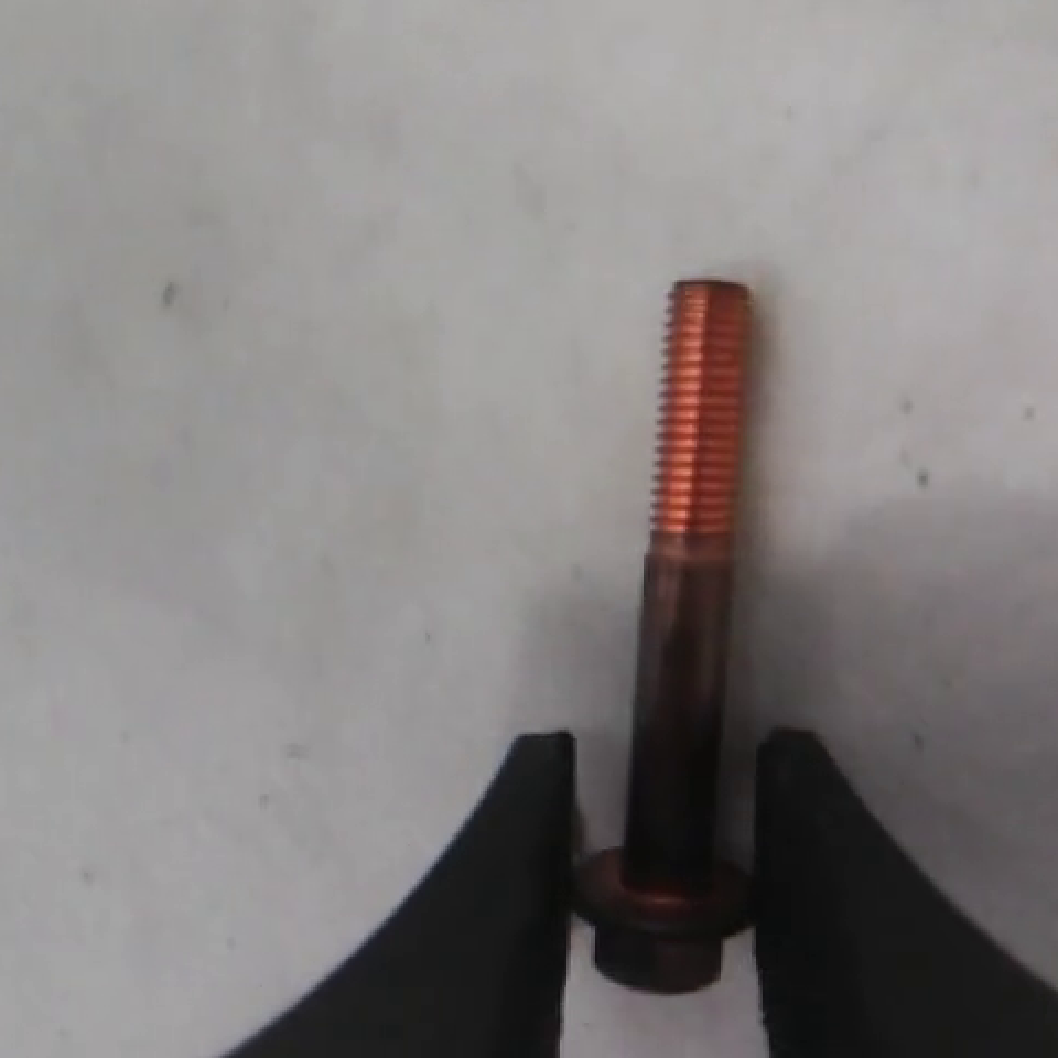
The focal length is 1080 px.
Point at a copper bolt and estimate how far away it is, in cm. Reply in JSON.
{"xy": [662, 902], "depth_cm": 10.8}
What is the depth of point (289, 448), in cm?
13.0
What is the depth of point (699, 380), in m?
0.11
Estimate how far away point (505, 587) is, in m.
0.12
